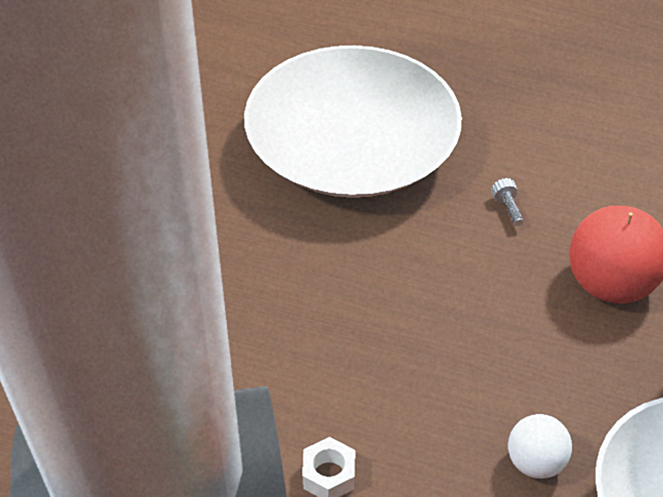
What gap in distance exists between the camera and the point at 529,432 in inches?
28.64

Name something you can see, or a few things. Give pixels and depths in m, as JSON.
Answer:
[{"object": "bolt", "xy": [507, 197], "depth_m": 0.893}, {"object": "bowl", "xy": [352, 120], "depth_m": 0.962}, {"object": "ball", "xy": [540, 446], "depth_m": 0.722}, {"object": "nut", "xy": [328, 455], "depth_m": 0.750}]

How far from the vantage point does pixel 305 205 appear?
90.5cm

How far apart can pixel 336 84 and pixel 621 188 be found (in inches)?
9.73

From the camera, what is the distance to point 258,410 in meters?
0.514

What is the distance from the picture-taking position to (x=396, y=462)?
29.81 inches

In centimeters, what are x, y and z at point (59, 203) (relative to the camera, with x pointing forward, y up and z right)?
(28.4, 1.1, -6.5)

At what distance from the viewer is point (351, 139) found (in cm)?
94.7

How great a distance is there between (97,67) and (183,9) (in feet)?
0.104

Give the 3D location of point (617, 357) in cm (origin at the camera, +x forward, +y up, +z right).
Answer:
(81.1, -7.6, 19.8)

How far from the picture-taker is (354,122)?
3.150 feet

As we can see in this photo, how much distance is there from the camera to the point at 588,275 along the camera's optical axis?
812 millimetres

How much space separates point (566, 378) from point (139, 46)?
59.0 centimetres

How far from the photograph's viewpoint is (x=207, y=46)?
1030 millimetres
